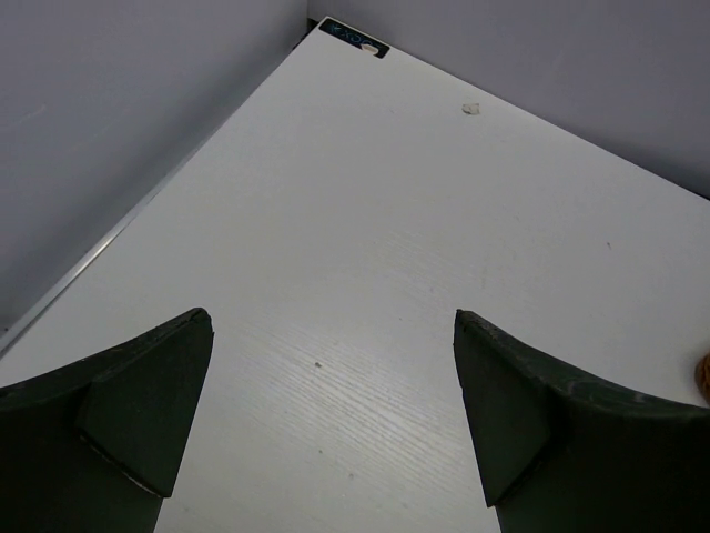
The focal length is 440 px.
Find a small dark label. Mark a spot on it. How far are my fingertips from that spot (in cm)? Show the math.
Where the fingertips would meet: at (330, 319), depth ≈ 14.9 cm
Small dark label: at (334, 28), depth ≈ 67.1 cm
Ahead = object depth - fingertip depth = 67.1 - 14.9 = 52.2 cm
Right of the fingertips ≈ -1.3 cm
Down from the fingertips ≈ -39.2 cm
Distance = sqrt(ahead^2 + right^2 + down^2) = sqrt(52.2^2 + (-1.3)^2 + (-39.2)^2) = 65.3 cm
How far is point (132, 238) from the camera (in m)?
0.46
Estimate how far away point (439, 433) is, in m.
0.42
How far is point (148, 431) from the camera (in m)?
0.10
